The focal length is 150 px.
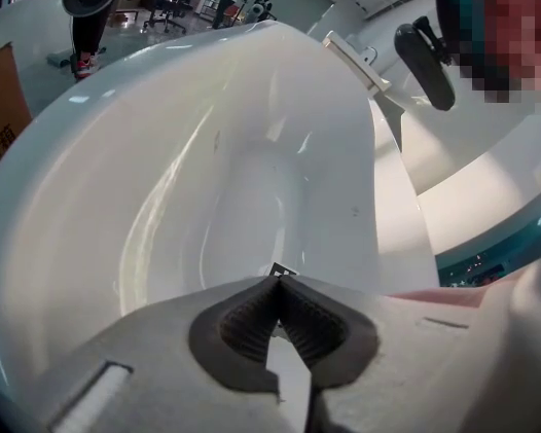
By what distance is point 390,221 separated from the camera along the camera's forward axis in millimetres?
402

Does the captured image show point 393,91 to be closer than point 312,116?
No

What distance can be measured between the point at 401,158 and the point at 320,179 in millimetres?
360

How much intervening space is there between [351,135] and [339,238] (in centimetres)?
49.1

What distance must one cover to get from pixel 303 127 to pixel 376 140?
0.35 m

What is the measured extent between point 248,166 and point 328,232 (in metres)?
0.43

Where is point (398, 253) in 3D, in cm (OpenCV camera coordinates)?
(34.8, 10.9, 34.8)

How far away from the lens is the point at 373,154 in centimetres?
54.9

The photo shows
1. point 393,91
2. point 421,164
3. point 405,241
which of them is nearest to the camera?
point 405,241

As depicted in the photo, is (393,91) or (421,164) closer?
(421,164)

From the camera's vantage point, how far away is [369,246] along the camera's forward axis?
0.43 metres

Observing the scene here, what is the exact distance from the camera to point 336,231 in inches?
21.88

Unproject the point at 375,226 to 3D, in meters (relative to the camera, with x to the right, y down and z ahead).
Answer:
(0.336, 0.039, 0.438)

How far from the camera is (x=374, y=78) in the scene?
25.04 inches

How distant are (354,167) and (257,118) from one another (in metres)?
0.47

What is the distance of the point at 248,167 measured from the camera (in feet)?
2.09

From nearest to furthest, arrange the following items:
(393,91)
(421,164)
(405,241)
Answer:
(405,241)
(421,164)
(393,91)

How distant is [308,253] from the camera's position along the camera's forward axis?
0.62 metres

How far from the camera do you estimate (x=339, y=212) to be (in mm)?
574

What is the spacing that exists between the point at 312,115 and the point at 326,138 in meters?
0.13

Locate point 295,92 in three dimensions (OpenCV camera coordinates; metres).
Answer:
(0.109, -0.561, 0.569)

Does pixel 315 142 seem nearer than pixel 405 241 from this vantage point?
No

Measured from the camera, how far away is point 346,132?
63.2 centimetres
